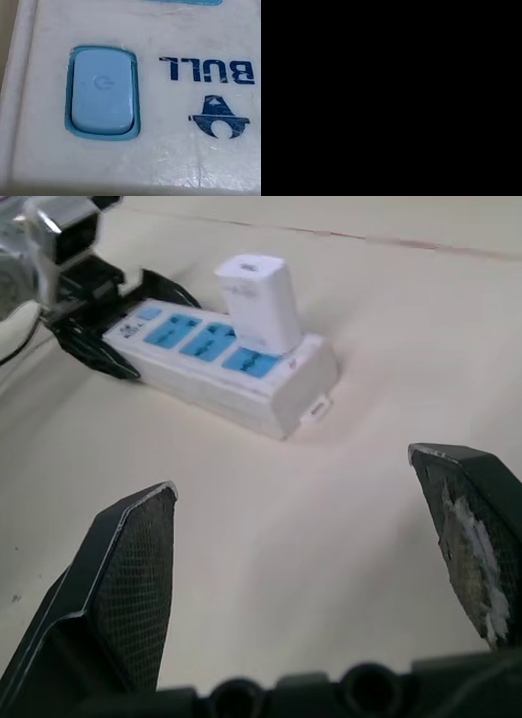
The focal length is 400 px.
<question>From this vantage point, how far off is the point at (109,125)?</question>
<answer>Estimated at 6.9 centimeters.</answer>
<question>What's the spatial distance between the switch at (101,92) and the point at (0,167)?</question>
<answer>~2.1 centimeters</answer>
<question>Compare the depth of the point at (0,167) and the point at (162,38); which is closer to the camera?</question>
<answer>Going with the point at (0,167).</answer>
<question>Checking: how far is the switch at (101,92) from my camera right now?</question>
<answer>Roughly 7.1 centimeters from the viewpoint.</answer>
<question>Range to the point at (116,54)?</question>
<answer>About 7.7 centimeters from the camera.</answer>
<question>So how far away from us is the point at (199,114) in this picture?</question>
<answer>It's roughly 7.4 centimeters from the lens.</answer>
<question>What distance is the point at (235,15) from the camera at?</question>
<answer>I'd say 9.2 centimeters.</answer>
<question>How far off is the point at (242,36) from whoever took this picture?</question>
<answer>Approximately 8.8 centimeters.</answer>
